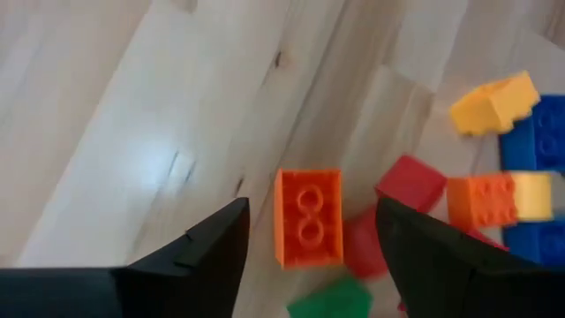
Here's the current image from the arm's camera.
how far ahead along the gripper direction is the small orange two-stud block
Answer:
Approx. 1.1 inches
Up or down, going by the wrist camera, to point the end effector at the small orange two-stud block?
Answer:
Down
